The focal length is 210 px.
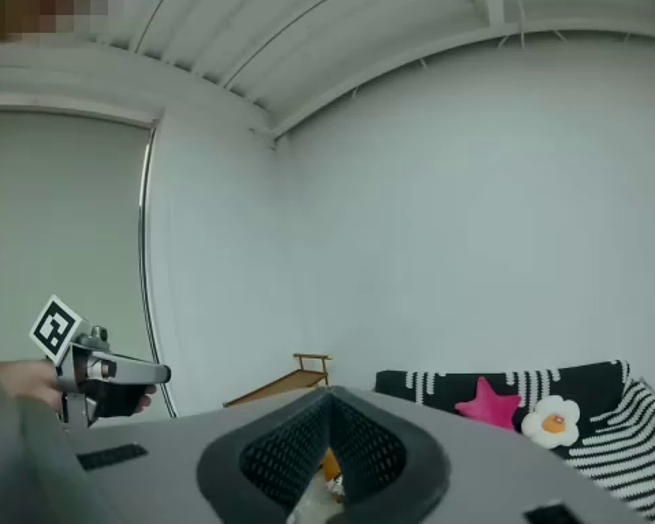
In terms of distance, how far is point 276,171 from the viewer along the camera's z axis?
74.78 inches

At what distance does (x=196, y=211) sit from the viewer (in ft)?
4.010

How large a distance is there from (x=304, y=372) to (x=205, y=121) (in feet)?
6.927

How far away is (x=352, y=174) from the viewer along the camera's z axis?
1509 millimetres

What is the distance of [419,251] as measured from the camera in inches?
47.60

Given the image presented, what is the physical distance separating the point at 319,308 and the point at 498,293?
4.012 ft

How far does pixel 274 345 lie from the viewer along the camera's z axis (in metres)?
1.419

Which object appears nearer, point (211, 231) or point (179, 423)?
point (179, 423)

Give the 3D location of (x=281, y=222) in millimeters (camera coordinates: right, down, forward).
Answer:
(-401, -347, 1784)

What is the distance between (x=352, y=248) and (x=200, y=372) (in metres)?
1.255

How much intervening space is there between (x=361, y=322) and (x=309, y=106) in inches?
71.74

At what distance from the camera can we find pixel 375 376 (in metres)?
1.301

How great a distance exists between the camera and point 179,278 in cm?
105.1

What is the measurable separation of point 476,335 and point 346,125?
177.4cm

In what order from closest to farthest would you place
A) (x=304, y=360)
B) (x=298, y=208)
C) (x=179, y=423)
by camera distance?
(x=179, y=423) < (x=304, y=360) < (x=298, y=208)

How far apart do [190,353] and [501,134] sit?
2209mm

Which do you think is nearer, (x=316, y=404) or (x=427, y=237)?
(x=316, y=404)

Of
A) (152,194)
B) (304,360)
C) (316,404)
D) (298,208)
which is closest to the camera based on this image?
(316,404)

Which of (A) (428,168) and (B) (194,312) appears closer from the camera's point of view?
(B) (194,312)

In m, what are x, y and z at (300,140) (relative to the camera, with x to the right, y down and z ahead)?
(-0.258, -1.150, 1.845)

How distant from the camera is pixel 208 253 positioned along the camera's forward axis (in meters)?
1.229

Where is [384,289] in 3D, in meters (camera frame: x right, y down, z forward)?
(0.375, 0.175, 1.316)

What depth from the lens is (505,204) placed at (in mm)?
938
